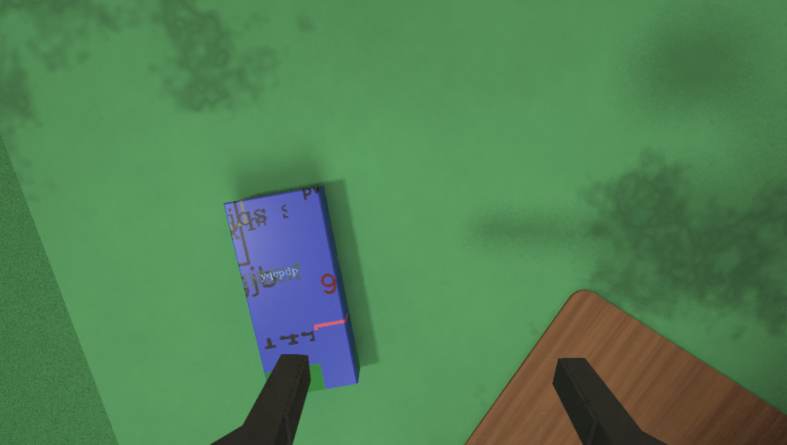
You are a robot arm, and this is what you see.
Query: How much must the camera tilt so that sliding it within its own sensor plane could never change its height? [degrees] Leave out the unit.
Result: 8
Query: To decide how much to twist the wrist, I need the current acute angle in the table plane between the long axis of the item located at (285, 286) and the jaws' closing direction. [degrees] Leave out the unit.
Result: 80
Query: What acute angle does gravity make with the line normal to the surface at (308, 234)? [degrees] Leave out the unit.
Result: 0
